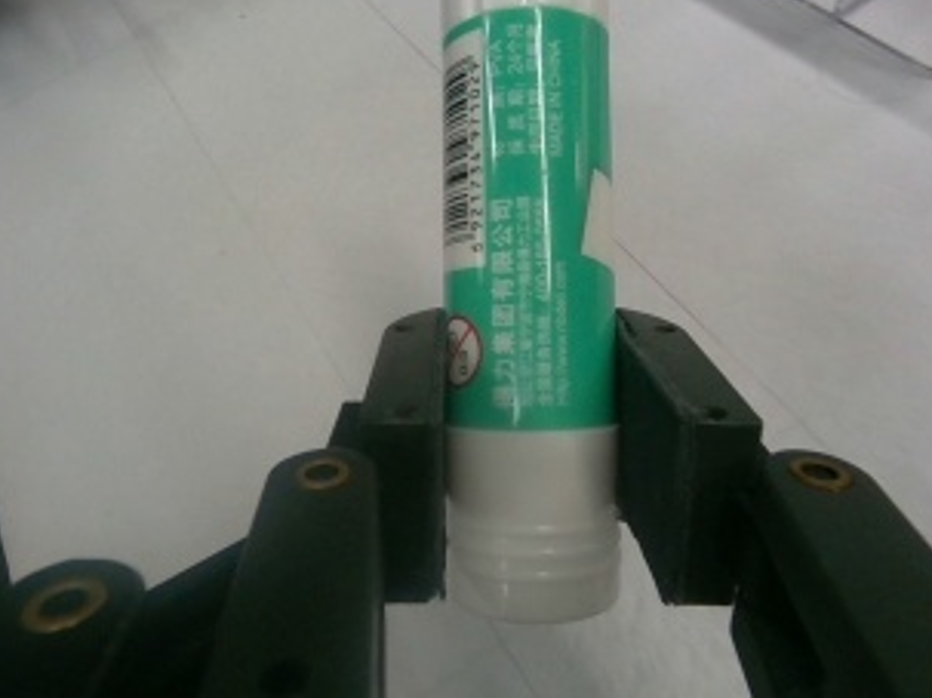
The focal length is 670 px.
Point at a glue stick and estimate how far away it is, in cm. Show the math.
Location: (527, 109)
Edge pixels: (447, 292), (614, 290)
Apparent size = √((614 − 447)² + (292 − 290)²) = 167 px
Real size ≈ 2.2 cm
Distance from the camera = focal length × real size / apparent size = 670 × 2.2 / 167 = 8.8 cm
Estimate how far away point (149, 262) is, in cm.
23.8
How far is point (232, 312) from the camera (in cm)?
22.1
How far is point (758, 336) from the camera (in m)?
0.184
